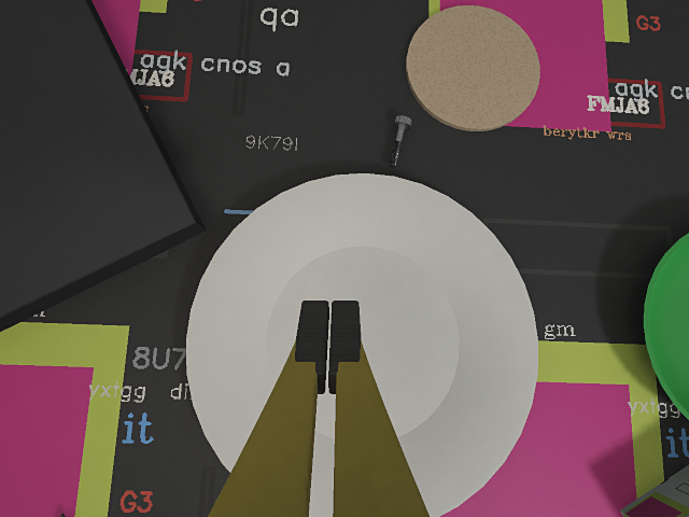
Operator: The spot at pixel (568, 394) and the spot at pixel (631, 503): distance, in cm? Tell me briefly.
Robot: Just about 7.4 cm.
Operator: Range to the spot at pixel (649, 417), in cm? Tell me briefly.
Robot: About 27.4 cm from the camera.
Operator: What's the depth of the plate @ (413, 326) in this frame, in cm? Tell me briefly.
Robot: Roughly 27.2 cm.
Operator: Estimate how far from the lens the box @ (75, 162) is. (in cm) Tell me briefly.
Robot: About 25.9 cm.
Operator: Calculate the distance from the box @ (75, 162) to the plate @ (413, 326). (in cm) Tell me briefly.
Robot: Best guess: 23.4 cm.
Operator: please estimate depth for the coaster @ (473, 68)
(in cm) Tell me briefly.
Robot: It's 30.3 cm away.
